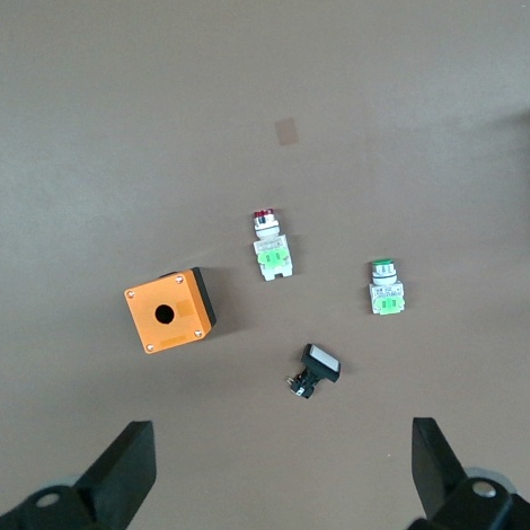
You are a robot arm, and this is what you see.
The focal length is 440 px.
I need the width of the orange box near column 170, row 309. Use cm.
Something like 8.4 cm.

